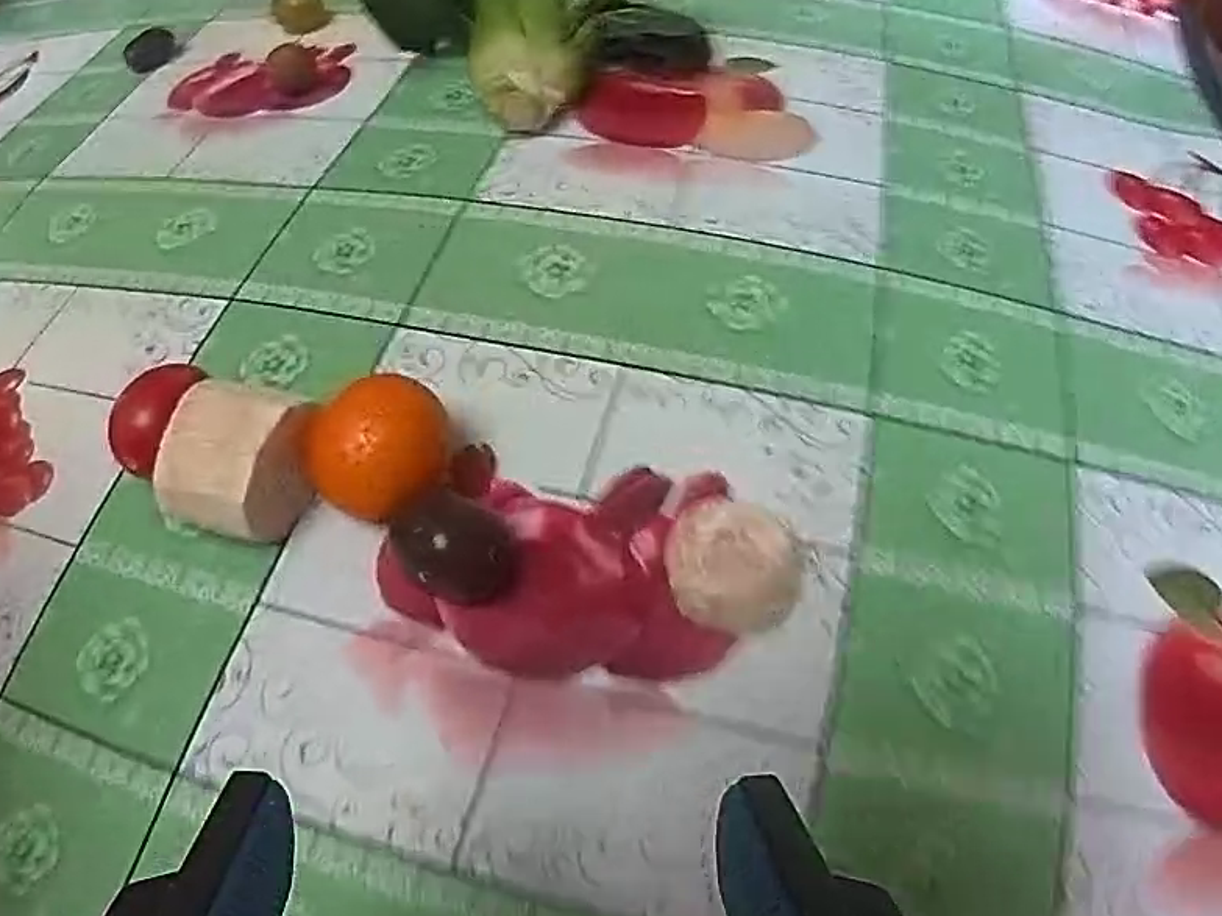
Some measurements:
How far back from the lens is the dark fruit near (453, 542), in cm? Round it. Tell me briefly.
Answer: 21 cm, roughly.
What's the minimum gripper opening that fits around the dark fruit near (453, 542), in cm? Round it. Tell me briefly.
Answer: Probably around 3 cm.
